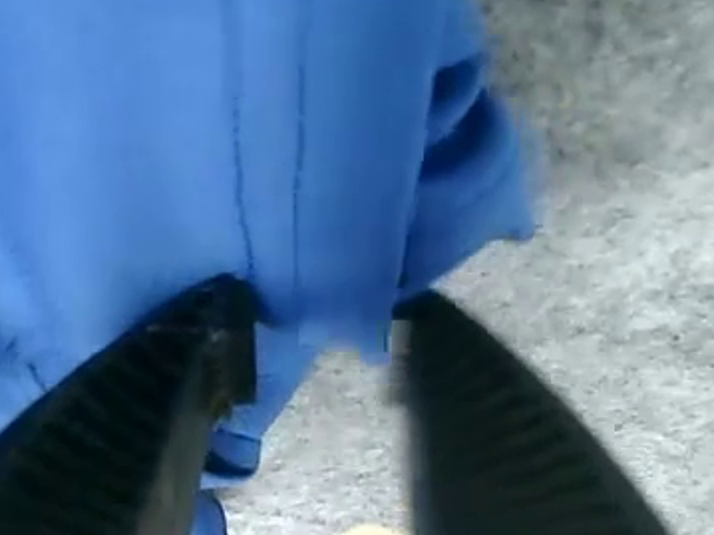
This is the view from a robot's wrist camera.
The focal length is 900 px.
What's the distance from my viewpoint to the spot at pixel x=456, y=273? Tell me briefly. The depth is 146 millimetres.
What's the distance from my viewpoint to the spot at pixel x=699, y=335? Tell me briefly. The depth is 164 millimetres.
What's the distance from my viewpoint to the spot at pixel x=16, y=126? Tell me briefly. The depth is 110 millimetres.
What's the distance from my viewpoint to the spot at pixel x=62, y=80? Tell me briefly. The depth is 105 millimetres.
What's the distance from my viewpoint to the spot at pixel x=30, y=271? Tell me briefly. The depth is 129 millimetres.
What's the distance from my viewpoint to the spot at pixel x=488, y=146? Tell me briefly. The depth is 118 millimetres.
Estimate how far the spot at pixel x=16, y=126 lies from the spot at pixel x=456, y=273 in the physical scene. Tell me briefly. That's roughly 71 millimetres.
